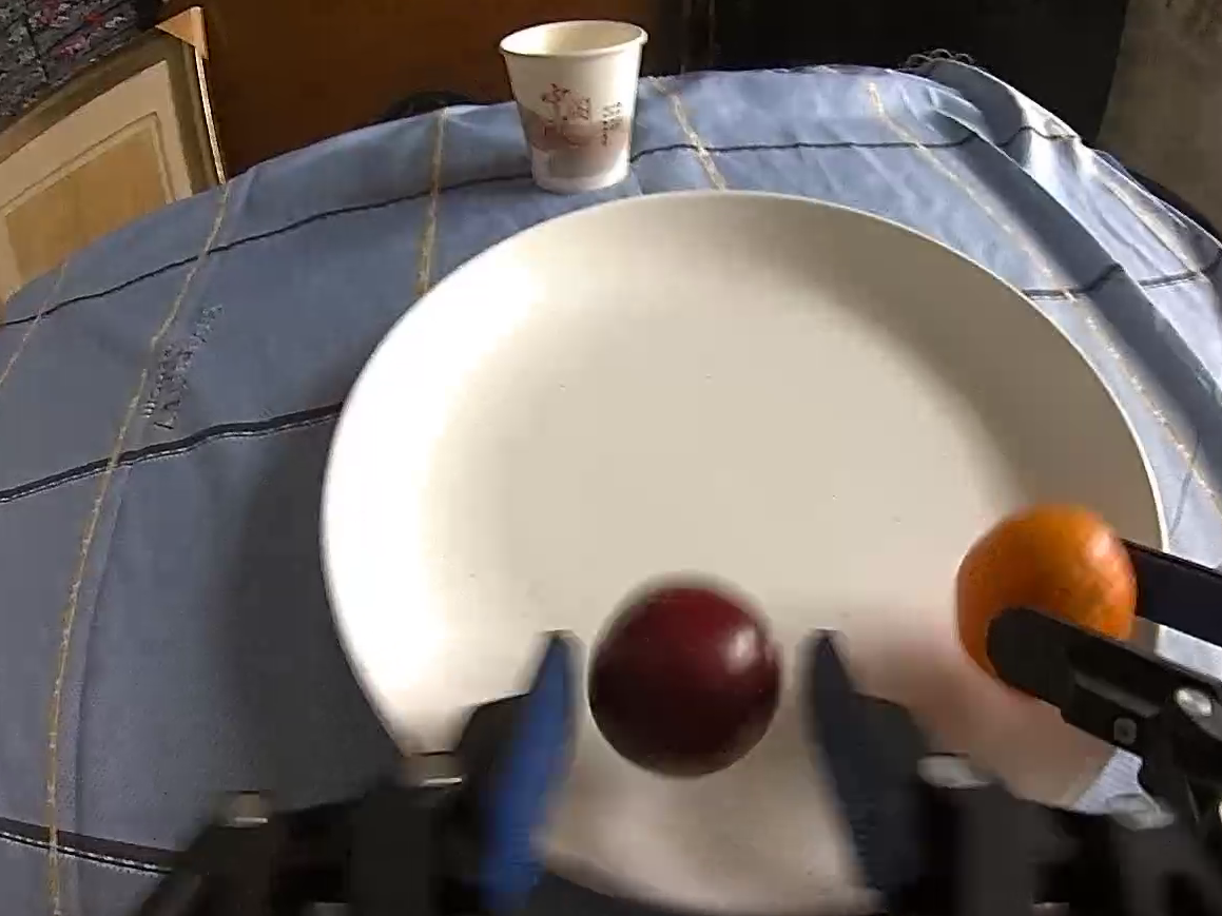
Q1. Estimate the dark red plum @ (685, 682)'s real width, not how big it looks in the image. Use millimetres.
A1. 36

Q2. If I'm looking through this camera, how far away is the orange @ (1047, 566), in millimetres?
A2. 135

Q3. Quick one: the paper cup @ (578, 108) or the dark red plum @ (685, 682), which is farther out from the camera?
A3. paper cup

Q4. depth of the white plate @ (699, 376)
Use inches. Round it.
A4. 9

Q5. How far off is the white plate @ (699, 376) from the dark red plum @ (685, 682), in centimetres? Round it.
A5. 14

